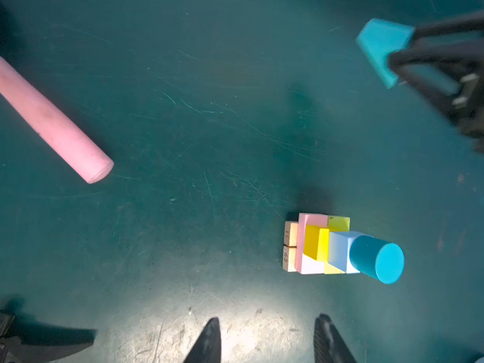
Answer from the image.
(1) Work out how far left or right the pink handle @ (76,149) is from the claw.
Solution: Left by 5.8 inches.
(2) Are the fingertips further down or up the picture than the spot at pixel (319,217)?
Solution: Down.
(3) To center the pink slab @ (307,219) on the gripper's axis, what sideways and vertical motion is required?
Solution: Right by 1.8 inches, then down by 2.8 inches.
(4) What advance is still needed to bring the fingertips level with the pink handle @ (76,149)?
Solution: 5.2 inches.
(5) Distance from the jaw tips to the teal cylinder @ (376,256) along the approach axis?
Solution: 3.7 inches.
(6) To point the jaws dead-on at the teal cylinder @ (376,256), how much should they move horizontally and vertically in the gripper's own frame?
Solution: Right by 3.4 inches, then down by 2.0 inches.
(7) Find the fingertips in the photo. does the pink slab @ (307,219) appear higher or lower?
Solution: Higher.
